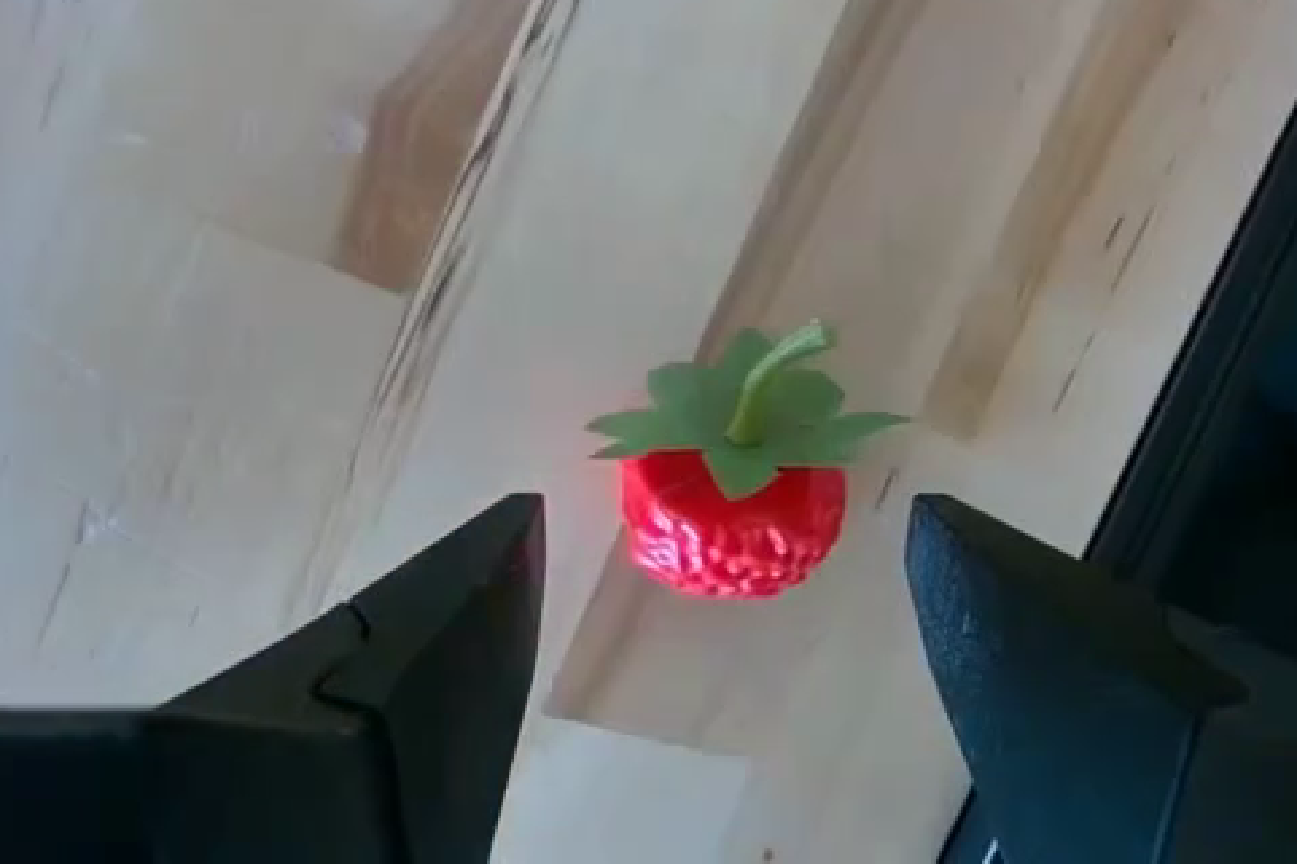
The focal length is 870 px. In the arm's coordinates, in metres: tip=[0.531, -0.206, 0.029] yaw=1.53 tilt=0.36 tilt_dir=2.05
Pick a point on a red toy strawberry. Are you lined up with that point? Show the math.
Red toy strawberry: at (730, 515)
Going straight down, the gripper lands at: (723, 520)
Gap right in the picture ≈ 0.001 m
Gap up in the picture ≈ 0.000 m
Picture right, in the arm's axes = (cos(yaw), sin(yaw)) = (cos(1.53), sin(1.53)) = (0.041, 0.999)
Picture up, in the arm's axes = (-sin(yaw), cos(yaw)) = (-0.999, 0.041)
Move = gap right · picture right + gap up · picture up = 0.001 · (0.041, 0.999) + 0.000 · (-0.999, 0.041) = (0.000, 0.001) m
New position = tip + move = (0.531, -0.206) + (0.000, 0.001) = (0.531, -0.205) m
Distance to move = √(0.000² + 0.001²) = 0.001 m
Lined up (within 0.02 m)? 0.001 < 0.02, so yes
